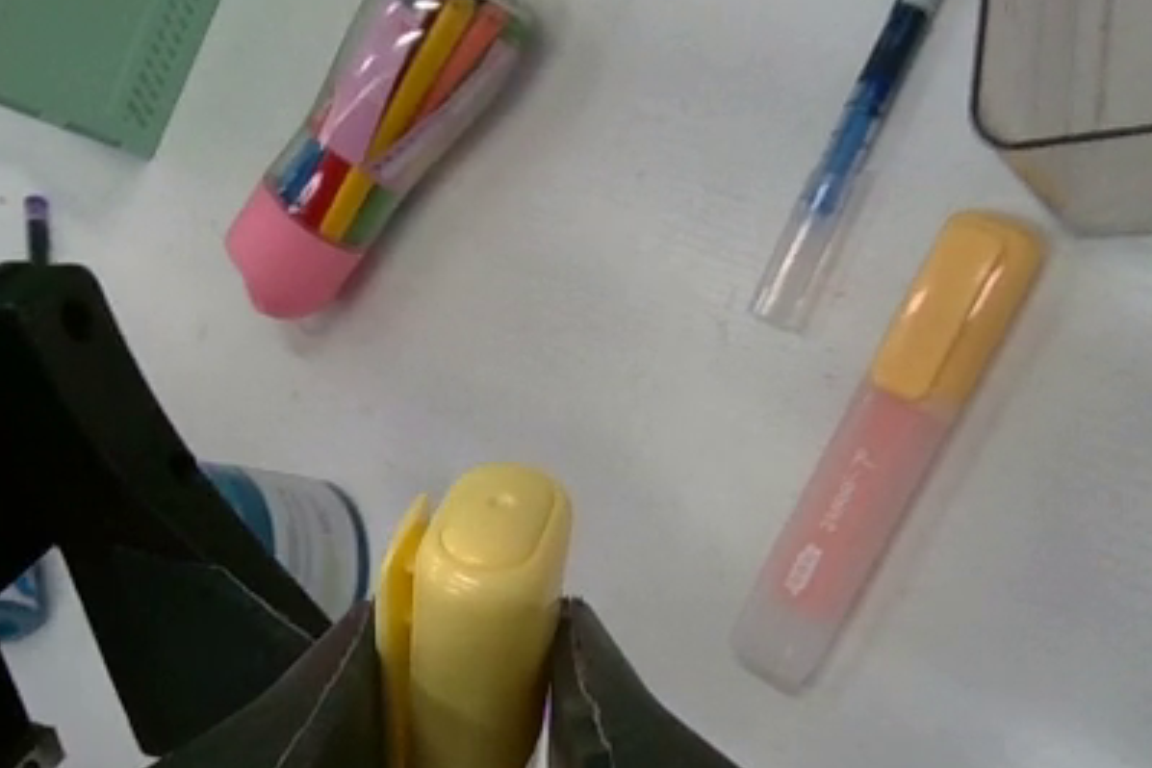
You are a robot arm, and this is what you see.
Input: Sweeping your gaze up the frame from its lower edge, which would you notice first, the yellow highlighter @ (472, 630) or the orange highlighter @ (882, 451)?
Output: The yellow highlighter.
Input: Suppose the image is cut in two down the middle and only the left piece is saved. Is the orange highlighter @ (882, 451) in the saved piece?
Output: No.
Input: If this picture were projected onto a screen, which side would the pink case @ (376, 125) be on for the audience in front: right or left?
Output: Left.
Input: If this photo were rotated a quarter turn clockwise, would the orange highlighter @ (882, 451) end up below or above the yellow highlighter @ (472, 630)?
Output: Below.
